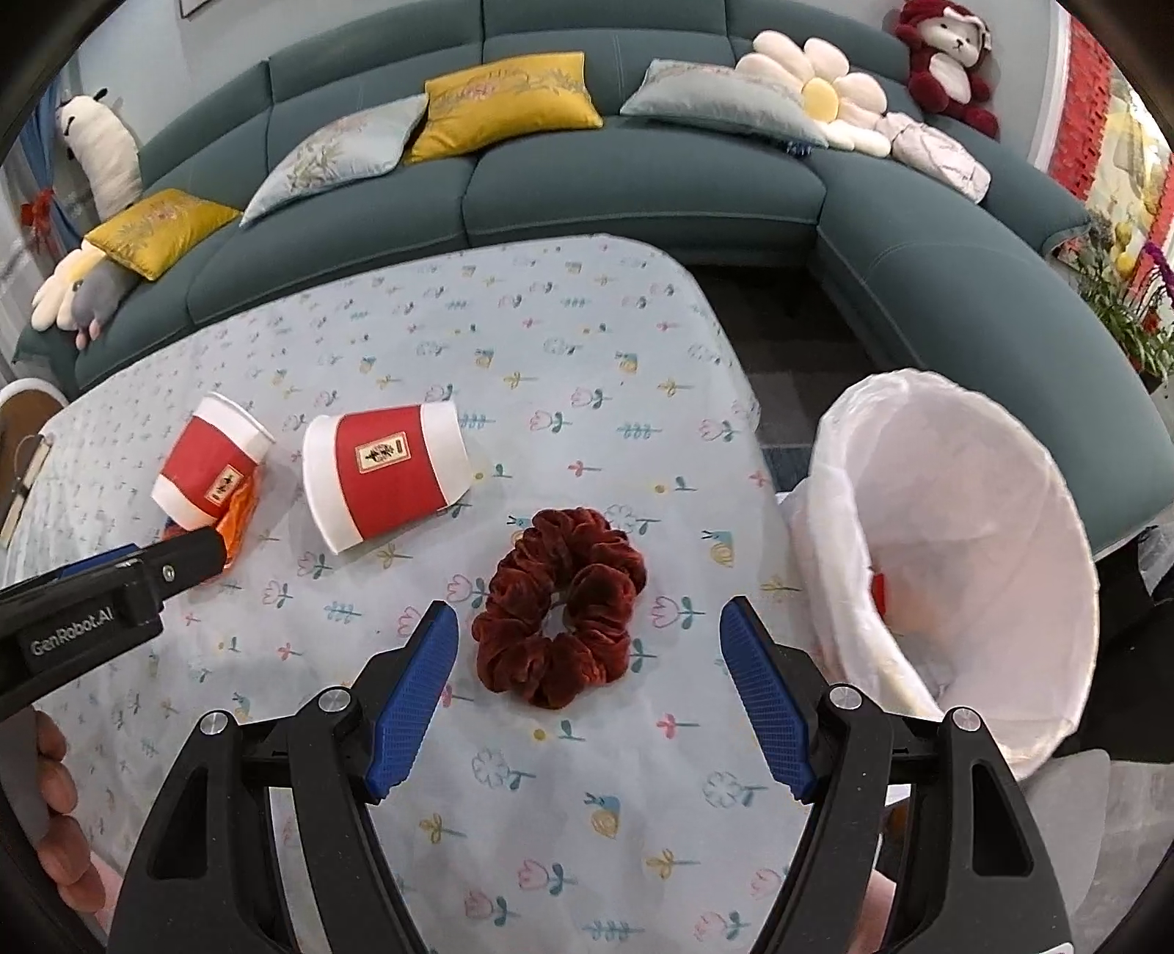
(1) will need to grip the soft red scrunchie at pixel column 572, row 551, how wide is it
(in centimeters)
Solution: 6.0 cm.
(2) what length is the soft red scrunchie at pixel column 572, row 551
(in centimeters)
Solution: 8.7 cm.
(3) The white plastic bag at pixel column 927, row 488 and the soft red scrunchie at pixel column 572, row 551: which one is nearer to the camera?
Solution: The soft red scrunchie.
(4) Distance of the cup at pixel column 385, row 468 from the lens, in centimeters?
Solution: 20.8 cm.
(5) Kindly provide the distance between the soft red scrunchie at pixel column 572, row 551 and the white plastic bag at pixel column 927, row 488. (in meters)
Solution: 0.303 m.
